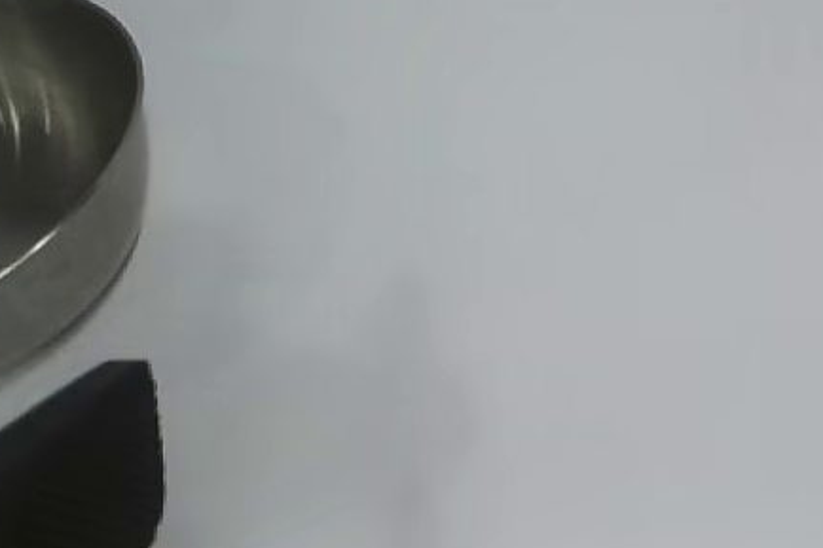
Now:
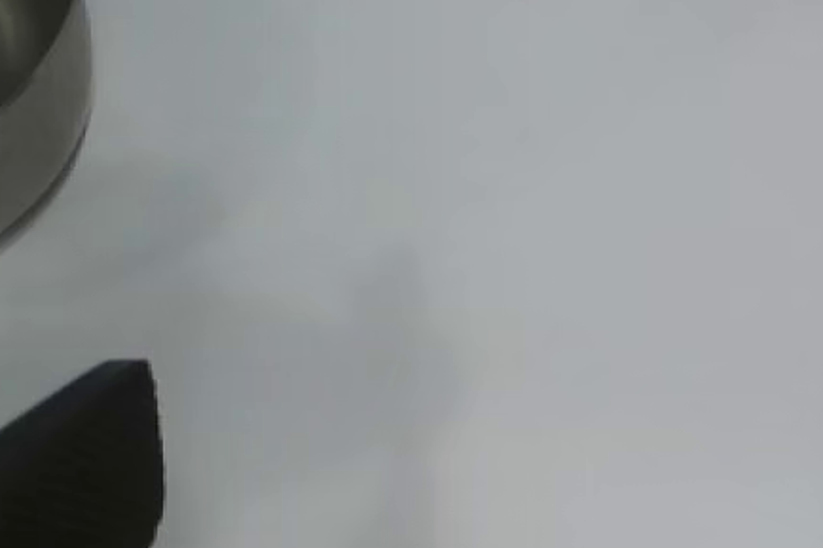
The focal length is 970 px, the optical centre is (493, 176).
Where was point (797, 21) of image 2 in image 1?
out of view
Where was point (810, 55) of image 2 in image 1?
out of view
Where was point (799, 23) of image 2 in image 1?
out of view
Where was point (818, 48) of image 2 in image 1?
out of view
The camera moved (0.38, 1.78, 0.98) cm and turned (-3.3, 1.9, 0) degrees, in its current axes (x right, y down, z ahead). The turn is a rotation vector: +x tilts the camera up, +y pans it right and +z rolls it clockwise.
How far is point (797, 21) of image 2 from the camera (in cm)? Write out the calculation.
In image 1: out of view, so can't triangulate
Depth by eye ≈ 45.3 cm
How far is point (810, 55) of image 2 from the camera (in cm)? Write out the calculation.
In image 1: out of view, so can't triangulate
Depth by eye ≈ 43.8 cm
